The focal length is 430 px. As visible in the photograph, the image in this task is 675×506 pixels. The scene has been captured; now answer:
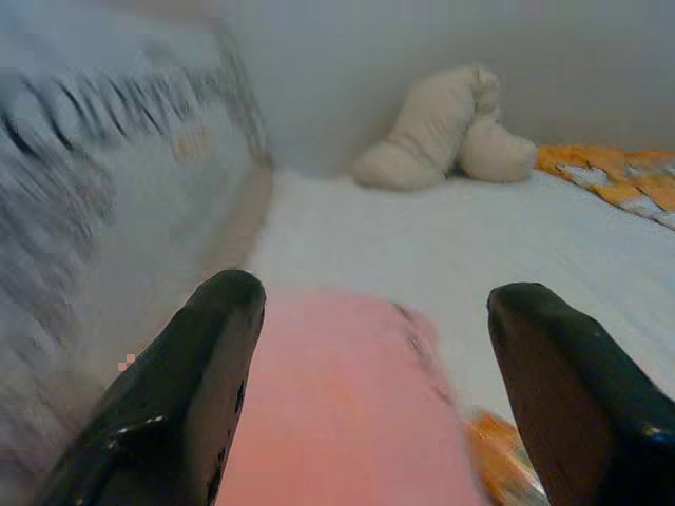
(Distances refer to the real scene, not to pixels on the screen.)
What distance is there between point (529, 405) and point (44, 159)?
351mm

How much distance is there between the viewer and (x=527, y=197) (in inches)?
37.36

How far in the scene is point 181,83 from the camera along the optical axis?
61.6 centimetres

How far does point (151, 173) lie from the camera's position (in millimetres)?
467

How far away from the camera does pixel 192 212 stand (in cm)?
56.0

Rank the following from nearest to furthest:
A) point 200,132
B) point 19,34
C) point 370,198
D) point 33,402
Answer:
1. point 33,402
2. point 19,34
3. point 200,132
4. point 370,198

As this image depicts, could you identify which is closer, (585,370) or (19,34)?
(585,370)

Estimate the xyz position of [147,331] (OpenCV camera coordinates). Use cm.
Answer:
(-17.8, 7.1, 39.3)

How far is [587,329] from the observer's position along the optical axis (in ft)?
0.24

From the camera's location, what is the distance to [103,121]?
0.40 m

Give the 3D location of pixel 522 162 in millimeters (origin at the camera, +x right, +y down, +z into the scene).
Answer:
(425, -214, 1025)

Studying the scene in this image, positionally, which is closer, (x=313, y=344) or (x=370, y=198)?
(x=313, y=344)

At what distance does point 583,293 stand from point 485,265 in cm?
14.1

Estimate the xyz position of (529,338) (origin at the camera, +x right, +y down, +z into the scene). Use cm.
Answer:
(3.6, 1.6, 8.3)

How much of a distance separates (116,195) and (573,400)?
40.8 centimetres

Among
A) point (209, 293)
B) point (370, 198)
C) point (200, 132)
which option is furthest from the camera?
point (370, 198)

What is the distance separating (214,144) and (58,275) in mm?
460

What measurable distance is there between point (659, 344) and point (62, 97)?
2.124 ft

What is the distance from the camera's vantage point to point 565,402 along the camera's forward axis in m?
0.07

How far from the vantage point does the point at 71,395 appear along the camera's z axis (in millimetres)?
285

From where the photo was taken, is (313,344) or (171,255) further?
(171,255)

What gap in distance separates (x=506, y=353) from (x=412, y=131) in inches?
39.66

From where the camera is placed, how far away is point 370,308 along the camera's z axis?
356 millimetres
